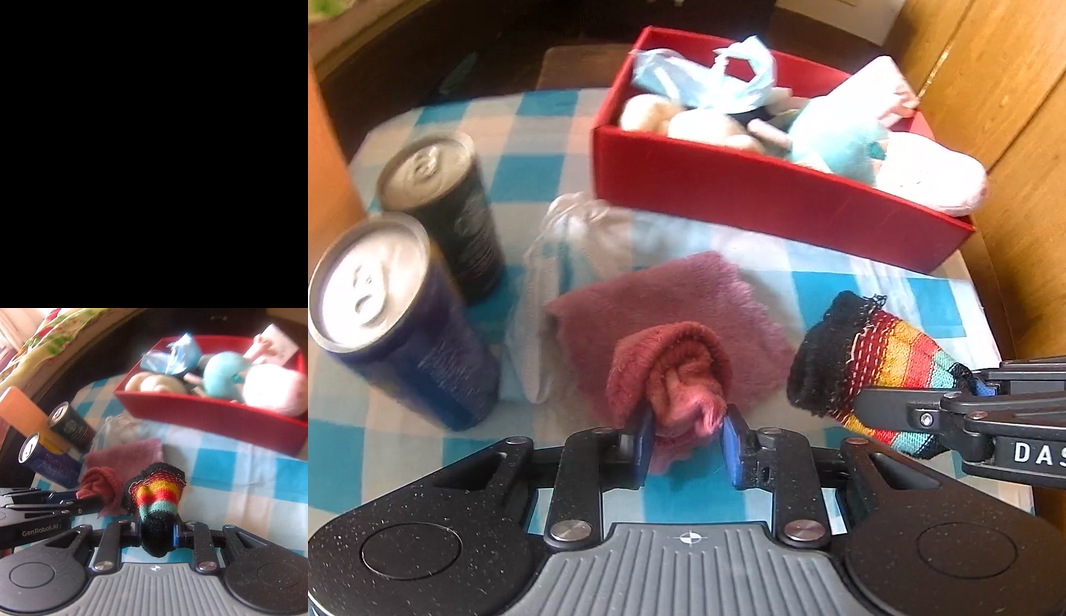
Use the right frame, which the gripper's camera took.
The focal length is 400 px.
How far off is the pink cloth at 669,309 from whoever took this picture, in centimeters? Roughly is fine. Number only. 23
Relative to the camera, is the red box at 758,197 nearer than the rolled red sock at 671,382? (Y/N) N
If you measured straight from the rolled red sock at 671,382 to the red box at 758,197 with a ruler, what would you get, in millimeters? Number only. 160
